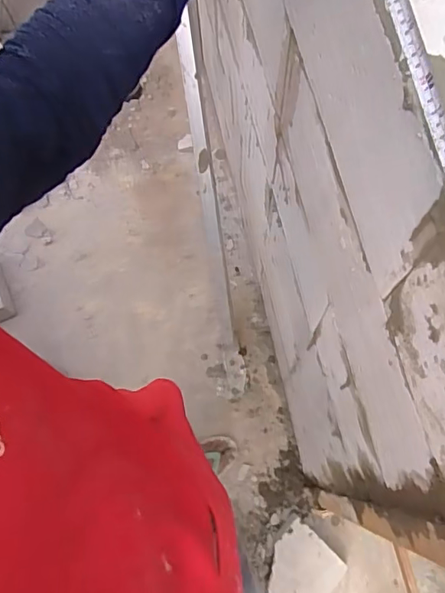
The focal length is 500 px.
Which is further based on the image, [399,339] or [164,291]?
[164,291]

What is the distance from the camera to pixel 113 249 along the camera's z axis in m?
1.635

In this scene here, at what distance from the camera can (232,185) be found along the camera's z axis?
1668mm

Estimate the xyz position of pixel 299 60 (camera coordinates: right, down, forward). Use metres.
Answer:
(0.103, -0.309, 0.649)

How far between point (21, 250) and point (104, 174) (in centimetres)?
37.1

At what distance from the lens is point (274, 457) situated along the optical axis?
1401 mm

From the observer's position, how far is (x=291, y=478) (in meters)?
1.375

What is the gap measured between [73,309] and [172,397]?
3.541 feet

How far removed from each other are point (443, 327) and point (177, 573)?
0.937ft

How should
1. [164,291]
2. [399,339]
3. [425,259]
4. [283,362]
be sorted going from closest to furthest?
[425,259], [399,339], [283,362], [164,291]

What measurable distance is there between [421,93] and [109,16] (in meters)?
0.260

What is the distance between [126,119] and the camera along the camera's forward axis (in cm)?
178.0

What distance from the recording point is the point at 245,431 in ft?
4.676

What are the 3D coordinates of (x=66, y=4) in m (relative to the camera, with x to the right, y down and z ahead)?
(-0.124, -0.235, 0.414)

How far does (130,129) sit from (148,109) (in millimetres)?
96

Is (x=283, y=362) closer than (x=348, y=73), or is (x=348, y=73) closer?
(x=348, y=73)

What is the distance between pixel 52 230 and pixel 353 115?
51.89 inches

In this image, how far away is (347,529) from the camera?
4.568ft

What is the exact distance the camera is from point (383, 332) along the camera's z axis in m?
0.540

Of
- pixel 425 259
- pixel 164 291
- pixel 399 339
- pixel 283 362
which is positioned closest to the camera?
pixel 425 259

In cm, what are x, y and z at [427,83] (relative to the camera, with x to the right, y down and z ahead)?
(14.5, -15.0, 34.4)

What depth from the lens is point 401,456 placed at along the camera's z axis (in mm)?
573

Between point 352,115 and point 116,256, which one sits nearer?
point 352,115
